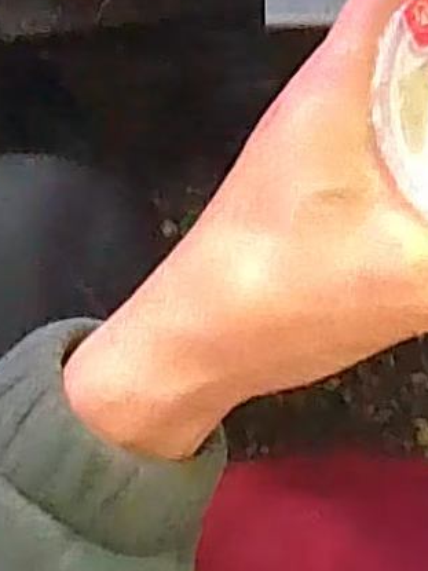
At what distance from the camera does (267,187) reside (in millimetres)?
231

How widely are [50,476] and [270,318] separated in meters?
0.072

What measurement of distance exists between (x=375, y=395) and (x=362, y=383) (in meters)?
0.018

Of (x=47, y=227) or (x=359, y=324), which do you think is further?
(x=47, y=227)

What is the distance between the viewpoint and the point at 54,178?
0.388m

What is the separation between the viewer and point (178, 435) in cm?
24.7

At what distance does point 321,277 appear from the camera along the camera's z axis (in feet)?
0.726

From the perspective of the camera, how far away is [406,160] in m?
0.228

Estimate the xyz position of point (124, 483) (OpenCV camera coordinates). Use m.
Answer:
(-0.023, 0.051, 0.237)

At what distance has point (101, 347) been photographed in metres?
0.249

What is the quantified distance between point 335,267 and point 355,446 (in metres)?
0.690

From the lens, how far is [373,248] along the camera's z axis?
0.719ft

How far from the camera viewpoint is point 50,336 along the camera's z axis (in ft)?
0.865

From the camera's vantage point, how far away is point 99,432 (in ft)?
0.783

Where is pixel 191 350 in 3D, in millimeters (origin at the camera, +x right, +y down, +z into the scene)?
(-6, 17, 232)

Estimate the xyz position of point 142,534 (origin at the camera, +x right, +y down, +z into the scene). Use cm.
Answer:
(-1.9, 6.7, 24.9)

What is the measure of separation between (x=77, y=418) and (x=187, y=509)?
48mm

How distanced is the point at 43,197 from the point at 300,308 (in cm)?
19.7
